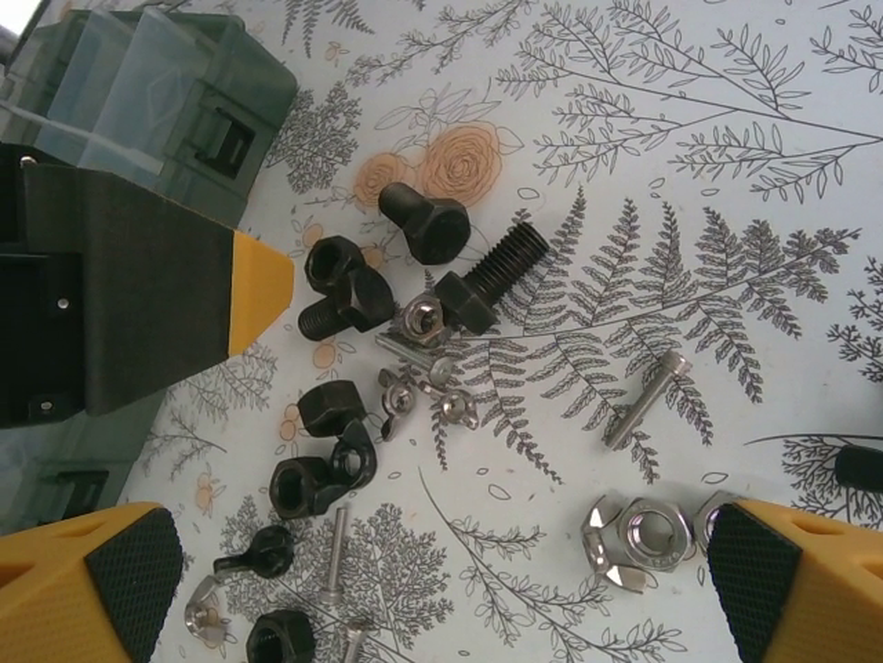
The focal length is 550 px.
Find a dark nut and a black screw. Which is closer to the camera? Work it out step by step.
Dark nut: at (335, 256), depth: about 23.4 cm
Black screw: at (436, 228), depth: about 19.9 cm
Comparison: 19.9 < 23.4
Closer: black screw
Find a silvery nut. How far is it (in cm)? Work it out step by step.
Position in the image: (621, 555)
Opposite edges: (584, 539), (688, 550)
Apparent size = sqrt((688 - 584)^2 + (550 - 539)^2) = 105 px
Real size: about 2.8 cm
Depth = focal length * real size / apparent size = 550 * 2.8 / 105 = 14.7 cm
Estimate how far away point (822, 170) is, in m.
0.157
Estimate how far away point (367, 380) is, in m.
0.225
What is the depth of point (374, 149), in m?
0.252
